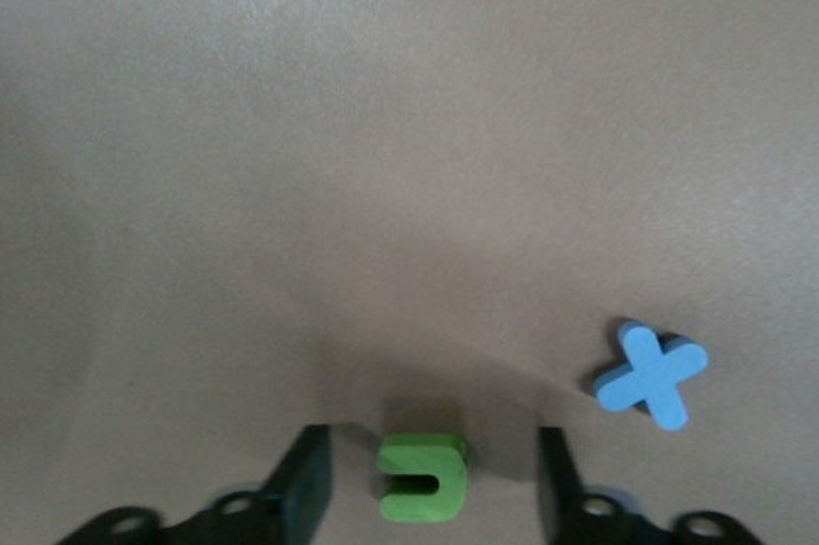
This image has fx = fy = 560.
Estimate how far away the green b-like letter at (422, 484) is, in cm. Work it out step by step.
Physical size ≈ 2.5 cm
Opposite edges: (422, 434), (422, 522)
Size in pixels = 522 - 434 = 88 px
Distance = focal length × physical size / size in pixels = 560 × 2.5 / 88 = 15.9 cm
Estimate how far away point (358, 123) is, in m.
0.15
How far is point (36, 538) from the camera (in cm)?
17.4
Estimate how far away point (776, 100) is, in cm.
14.0
